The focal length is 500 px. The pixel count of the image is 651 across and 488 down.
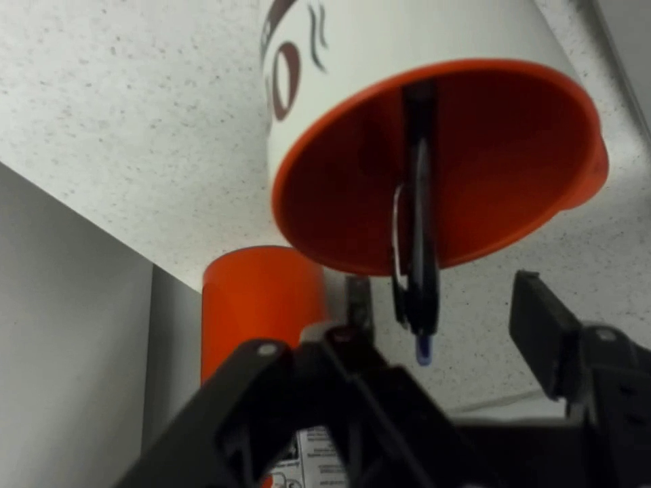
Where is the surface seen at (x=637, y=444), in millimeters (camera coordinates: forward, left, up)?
(77, -50, -32)

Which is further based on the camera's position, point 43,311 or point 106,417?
point 106,417

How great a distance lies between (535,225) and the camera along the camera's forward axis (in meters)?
0.143

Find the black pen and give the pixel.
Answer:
(424, 272)

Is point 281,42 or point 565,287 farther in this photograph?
point 565,287

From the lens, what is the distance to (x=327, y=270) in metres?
0.353

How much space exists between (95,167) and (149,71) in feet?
0.218

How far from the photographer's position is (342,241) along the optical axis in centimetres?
15.0

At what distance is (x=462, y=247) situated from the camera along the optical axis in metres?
0.160

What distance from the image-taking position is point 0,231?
291mm

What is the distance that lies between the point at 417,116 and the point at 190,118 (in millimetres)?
116

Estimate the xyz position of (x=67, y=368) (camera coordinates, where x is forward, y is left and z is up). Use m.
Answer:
(0.324, 0.163, -0.079)

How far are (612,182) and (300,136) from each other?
261 mm

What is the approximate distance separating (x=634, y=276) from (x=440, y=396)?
0.145m

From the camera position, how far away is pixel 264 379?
0.108 metres

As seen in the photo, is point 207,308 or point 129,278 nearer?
point 207,308

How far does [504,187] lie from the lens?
15.2 centimetres

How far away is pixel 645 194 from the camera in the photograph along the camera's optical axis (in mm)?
301
